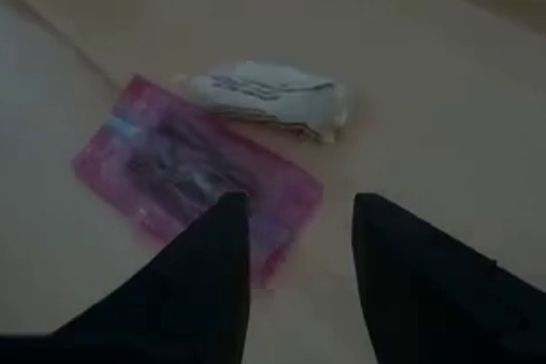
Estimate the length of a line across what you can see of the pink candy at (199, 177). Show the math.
Physical size ~ 5.2 cm
Edge pixels: (161, 243), (228, 129)
Apparent size = sqrt((228 - 161)**2 + (243 - 129)**2) = 132 px
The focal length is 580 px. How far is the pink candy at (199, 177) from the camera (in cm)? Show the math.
Depth = focal length * physical size / apparent size = 580 * 5.2 / 132 = 22.8 cm
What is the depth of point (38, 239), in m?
0.260
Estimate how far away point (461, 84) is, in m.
0.209
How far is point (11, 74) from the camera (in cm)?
32.2
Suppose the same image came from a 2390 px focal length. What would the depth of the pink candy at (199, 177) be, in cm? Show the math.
Depth = focal length * physical size / apparent size = 2390 * 5.2 / 132 = 94.2 cm
